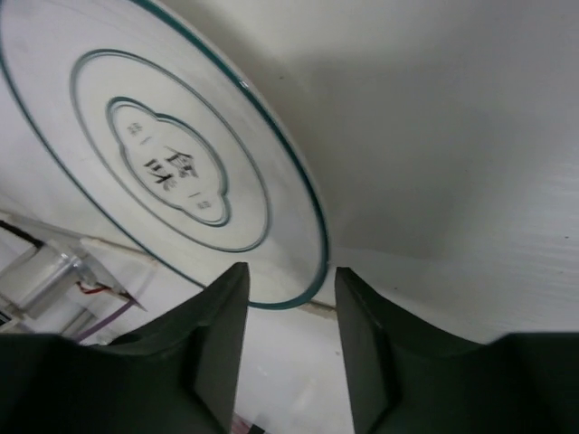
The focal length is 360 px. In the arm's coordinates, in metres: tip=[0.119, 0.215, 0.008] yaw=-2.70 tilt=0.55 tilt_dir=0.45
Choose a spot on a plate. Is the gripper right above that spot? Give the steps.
Plate: at (154, 124)
Spot straight below the gripper: (313, 239)
Error right in the picture ≈ -0.083 m
Error up in the picture ≈ 0.034 m
Picture right, in the arm's axes = (cos(yaw), sin(yaw)) = (cos(-2.70), sin(-2.70)) = (-0.904, -0.427)
Picture up, in the arm's axes = (-sin(yaw), cos(yaw)) = (0.427, -0.904)
Move = error right · picture right + error up · picture up = -0.083 · (-0.904, -0.427) + 0.034 · (0.427, -0.904) = (0.090, 0.005) m
New position = tip + move = (0.119, 0.215) + (0.090, 0.005) = (0.209, 0.220) m
Distance to move = √(0.090² + 0.005²) = 0.090 m
Lined up (within 0.02 m)? 0.090 ≥ 0.02, so no
